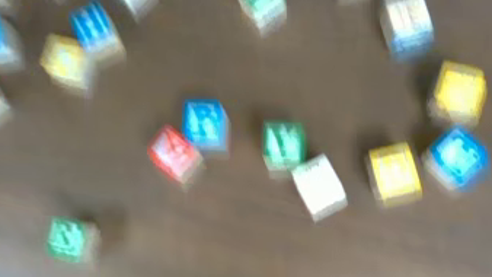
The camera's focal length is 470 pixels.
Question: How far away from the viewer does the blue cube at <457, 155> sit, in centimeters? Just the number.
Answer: 35.2

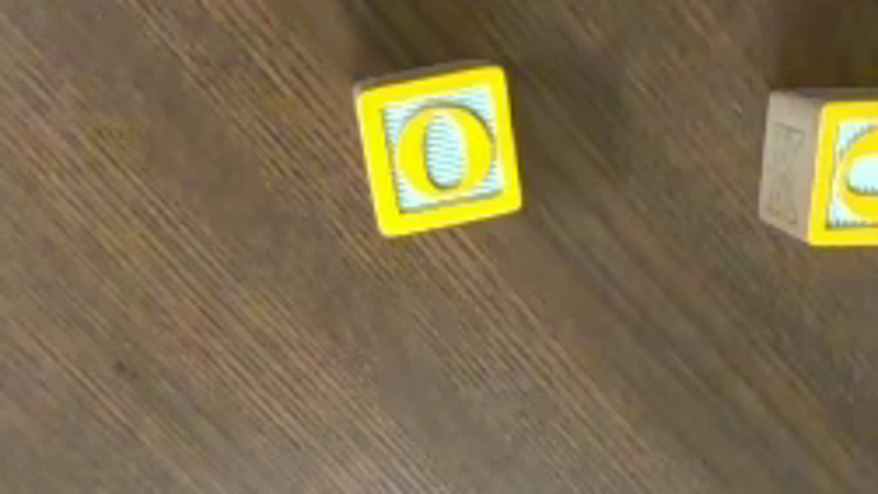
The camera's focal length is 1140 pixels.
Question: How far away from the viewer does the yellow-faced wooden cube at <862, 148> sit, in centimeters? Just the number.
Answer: 23.5

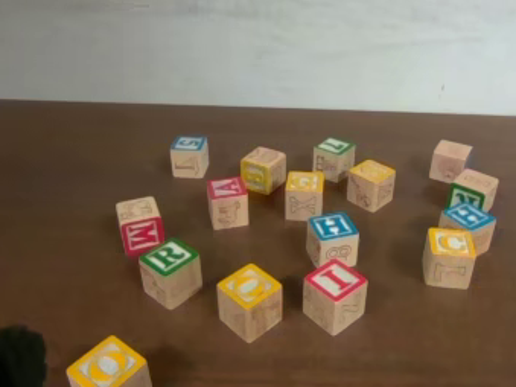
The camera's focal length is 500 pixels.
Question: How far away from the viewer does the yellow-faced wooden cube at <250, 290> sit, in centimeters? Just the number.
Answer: 30.9

